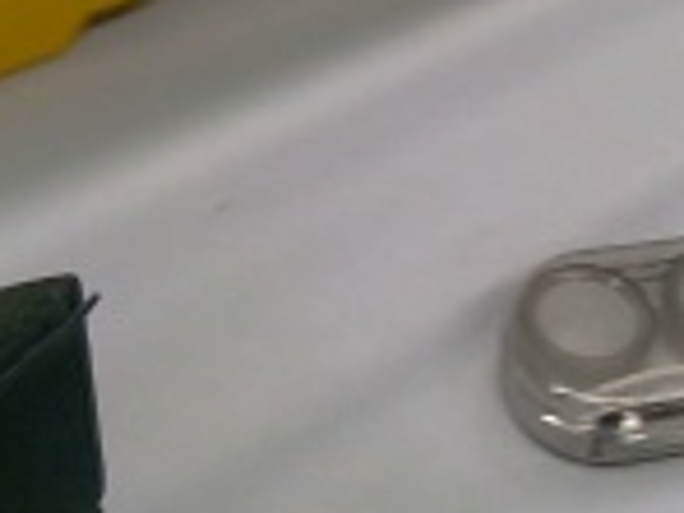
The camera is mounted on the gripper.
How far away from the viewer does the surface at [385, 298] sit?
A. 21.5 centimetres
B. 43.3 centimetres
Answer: A
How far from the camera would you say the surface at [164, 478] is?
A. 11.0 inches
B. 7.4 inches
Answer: B
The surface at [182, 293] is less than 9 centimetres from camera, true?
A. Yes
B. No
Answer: B
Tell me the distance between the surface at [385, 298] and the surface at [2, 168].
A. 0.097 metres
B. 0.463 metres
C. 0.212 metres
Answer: A
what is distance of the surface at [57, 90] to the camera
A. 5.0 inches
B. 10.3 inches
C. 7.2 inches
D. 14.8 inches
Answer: B
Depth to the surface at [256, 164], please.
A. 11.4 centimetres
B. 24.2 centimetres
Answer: B
